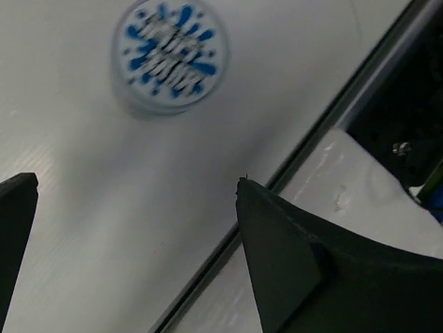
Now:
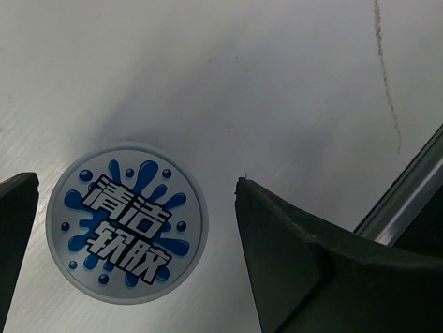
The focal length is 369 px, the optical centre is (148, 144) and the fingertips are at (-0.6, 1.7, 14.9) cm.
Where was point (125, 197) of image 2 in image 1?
[170, 31]
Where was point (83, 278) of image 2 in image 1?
[139, 90]
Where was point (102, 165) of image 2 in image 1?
[153, 7]
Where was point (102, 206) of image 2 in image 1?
[153, 37]
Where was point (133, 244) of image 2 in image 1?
[176, 66]
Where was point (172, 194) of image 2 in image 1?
[205, 29]
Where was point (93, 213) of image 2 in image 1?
[146, 42]
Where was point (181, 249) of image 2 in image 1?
[211, 71]
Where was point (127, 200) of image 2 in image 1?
[172, 33]
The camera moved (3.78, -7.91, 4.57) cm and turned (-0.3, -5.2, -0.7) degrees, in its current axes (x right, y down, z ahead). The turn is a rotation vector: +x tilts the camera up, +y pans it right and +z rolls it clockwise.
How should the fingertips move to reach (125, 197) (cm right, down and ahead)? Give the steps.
Match in image 1: (170, 31)
Lens distortion: small
Without the rotation = (170, 31) rotated by (0.3, 5.2, 0.7) degrees = (205, 28)
Shift in y = 28 - 197 = -169 px
Pixels from centre = 28 - 144 = -116 px
Depth = (focal length * move down - pixels from centre * move ahead) / shift = (369 * (-7.91) - (-116) * 4.57) / (-169) = (-2918.79 - (-530.12)) / (-169) = -2388.67 / (-169) = 14.1 cm
Right of the camera = (x - centre x) * depth / focal length = (125 - 148) * 14.1 / 369 = -0.9 cm
Down from the camera = (y - centre y) * depth / focal length = (197 - 144) * 14.1 / 369 = 2.0 cm
Offset = (right, down, depth) - fingertips = (-0.9, 2.0, 14.1) - (-0.6, 1.7, 14.9) = (-0.3, 0.3, -0.8) cm
Is that point where the fingertips would close? yes
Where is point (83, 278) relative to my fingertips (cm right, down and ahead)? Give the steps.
Match in image 1: (139, 90)
Lens distortion: small
Without the rotation = (139, 90) rotated by (0.3, 5.2, 0.7) degrees = (173, 88)
Shift in y = 88 - 278 = -190 px
Pixels from centre = 88 - 144 = -56 px
Depth = (focal length * move down - pixels from centre * move ahead) / shift = (369 * (-7.91) - (-56) * 4.57) / (-190) = (-2918.79 - (-255.92)) / (-190) = -2662.87 / (-190) = 14.0 cm
Right of the camera = (x - centre x) * depth / focal length = (83 - 148) * 14.0 / 369 = -2.5 cm
Down from the camera = (y - centre y) * depth / focal length = (278 - 144) * 14.0 / 369 = 5.1 cm
Offset = (right, down, depth) - fingertips = (-2.5, 5.1, 14.0) - (-0.6, 1.7, 14.9) = (-1.9, 3.4, -0.9) cm
Is that point where the fingertips would close? maybe
